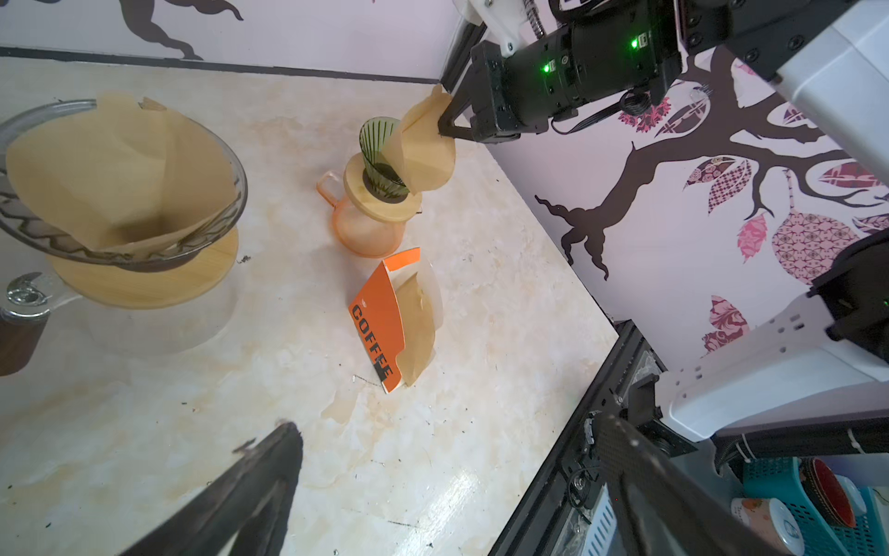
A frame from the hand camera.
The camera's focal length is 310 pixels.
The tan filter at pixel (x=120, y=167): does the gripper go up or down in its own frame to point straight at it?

up

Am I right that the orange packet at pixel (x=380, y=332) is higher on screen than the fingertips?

yes

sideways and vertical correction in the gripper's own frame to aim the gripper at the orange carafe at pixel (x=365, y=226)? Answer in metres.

left: 0.106 m; down: 0.053 m

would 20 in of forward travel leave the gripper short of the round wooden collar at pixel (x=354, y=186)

no

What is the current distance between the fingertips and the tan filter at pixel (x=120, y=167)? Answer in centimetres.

approx. 25.5 cm

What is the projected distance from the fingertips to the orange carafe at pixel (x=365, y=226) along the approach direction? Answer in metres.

approx. 0.325 m

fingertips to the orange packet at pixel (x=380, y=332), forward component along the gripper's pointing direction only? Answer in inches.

approx. 8.7 in

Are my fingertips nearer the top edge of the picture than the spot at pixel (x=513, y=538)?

yes

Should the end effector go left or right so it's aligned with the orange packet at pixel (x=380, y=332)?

left

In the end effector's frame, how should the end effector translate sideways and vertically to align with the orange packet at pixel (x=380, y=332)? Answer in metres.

left: 0.075 m; down: 0.134 m

